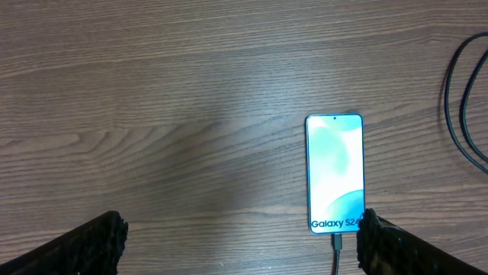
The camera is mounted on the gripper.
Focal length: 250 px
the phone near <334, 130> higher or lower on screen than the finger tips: higher
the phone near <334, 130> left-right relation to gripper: right
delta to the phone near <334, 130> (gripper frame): right: 0.118 m / down: 0.062 m / forward: 0.226 m
